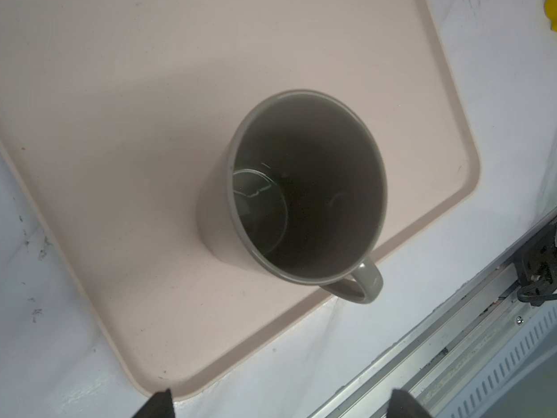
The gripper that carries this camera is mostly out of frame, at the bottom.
For the fingertips to be even with the handle at (362, 289), the arm must advance 73 mm.
From the viewpoint of this photo, the grey cup at (273, 230) is 238 mm away.
The lateral offset of the handle at (362, 289) from the gripper fingertips is 46 mm to the right.
Compared with the fingertips, the grey cup at (273, 230) sits off to the side by 4 mm to the left.
